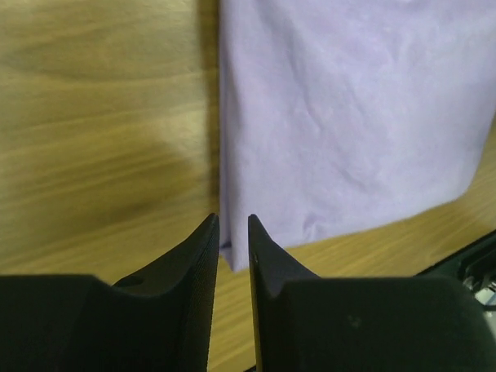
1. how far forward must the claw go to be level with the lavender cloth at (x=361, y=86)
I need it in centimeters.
8.1
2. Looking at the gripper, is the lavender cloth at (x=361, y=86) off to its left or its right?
right
